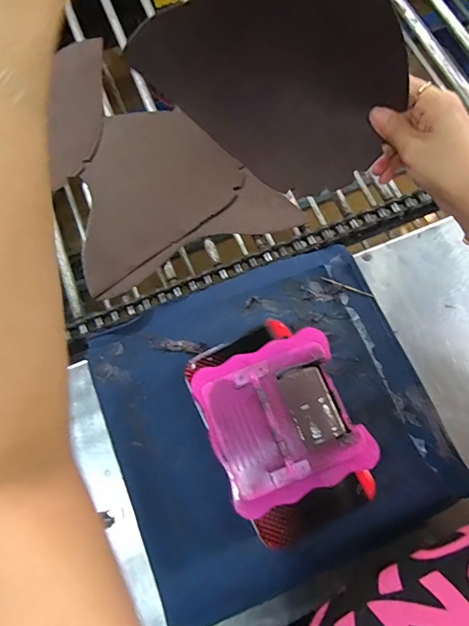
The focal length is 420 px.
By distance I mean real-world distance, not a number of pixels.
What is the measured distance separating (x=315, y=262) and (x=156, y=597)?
1.200ft

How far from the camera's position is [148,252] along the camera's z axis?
1.653 feet

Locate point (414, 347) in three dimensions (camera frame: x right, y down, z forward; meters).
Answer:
(0.193, 0.037, 0.450)

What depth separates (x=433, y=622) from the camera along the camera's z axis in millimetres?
214

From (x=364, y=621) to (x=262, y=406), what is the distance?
134 mm

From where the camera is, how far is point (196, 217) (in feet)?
1.724

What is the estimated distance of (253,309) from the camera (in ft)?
1.489

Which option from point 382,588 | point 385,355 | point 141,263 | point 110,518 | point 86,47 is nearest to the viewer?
point 382,588

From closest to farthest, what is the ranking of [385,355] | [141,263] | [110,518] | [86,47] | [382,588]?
[382,588] → [110,518] → [385,355] → [141,263] → [86,47]

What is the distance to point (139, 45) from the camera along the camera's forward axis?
384 mm

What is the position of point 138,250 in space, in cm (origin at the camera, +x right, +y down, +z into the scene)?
(-11.5, -7.5, 50.4)

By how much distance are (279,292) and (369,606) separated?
0.294m

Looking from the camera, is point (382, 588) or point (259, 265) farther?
point (259, 265)

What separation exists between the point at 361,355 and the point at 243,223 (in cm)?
20.7

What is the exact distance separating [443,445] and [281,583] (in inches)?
7.87

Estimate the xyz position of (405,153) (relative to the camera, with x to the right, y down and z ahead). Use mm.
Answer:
(135, -126, 333)

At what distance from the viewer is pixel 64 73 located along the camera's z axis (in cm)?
57.3

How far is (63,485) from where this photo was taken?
20.8cm

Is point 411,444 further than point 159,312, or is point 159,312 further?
point 159,312

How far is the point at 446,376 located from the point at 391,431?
8.9cm

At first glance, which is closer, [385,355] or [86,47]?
[385,355]

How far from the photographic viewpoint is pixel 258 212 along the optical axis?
0.509m

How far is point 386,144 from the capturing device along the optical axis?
363mm
